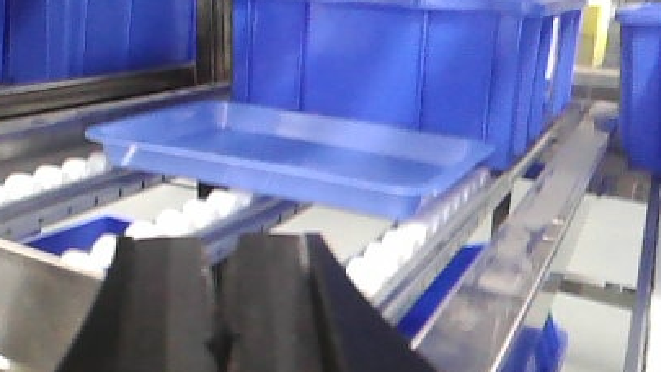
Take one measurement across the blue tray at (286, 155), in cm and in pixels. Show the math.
Physical size ~ 35.6 cm
Edges: (98, 124), (459, 184)
Apparent size = sqrt((459 - 98)**2 + (184 - 124)**2) = 366 px
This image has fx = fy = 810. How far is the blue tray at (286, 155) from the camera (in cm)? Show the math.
Depth = focal length * physical size / apparent size = 810 * 35.6 / 366 = 78.8 cm
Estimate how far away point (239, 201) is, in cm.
66.6
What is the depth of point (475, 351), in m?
0.402
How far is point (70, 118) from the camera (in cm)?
82.0
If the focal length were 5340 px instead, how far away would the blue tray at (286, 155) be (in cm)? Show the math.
Depth = focal length * physical size / apparent size = 5340 * 35.6 / 366 = 519.4 cm
